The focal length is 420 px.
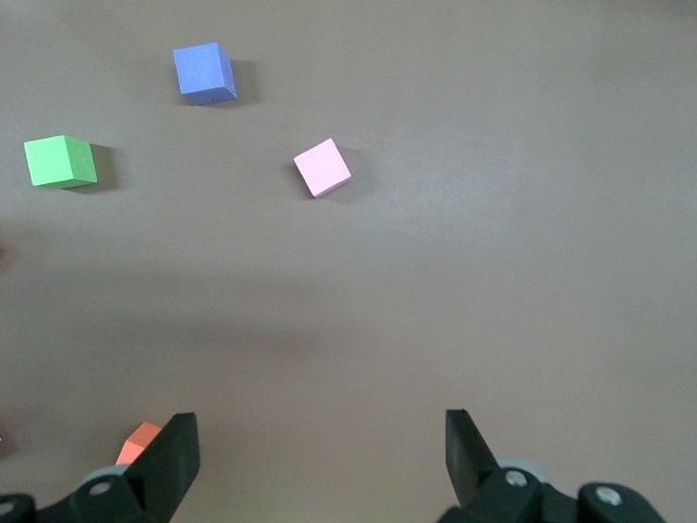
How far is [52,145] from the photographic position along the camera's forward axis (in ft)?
1.891

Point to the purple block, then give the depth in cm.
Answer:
[204, 73], 57.2 cm

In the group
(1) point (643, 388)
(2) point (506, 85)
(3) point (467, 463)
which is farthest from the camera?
(1) point (643, 388)

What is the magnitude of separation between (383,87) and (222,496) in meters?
0.699

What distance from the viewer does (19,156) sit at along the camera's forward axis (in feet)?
2.105

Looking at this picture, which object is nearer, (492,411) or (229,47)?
(229,47)

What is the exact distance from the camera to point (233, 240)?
0.650 meters

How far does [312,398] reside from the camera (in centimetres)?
67.1

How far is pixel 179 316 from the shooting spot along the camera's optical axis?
0.662 metres

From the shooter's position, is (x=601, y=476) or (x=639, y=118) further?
(x=601, y=476)

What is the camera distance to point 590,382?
66.4 centimetres

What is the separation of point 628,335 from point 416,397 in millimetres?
347

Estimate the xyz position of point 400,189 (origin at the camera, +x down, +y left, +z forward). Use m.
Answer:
(-0.112, -0.074, 0.640)

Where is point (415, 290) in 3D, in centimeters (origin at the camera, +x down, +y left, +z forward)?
(4.2, -9.9, 65.4)

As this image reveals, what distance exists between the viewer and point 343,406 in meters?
0.672

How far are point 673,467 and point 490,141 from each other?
603 millimetres

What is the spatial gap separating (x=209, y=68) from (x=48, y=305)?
44.9cm

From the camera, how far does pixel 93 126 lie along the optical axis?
637 millimetres
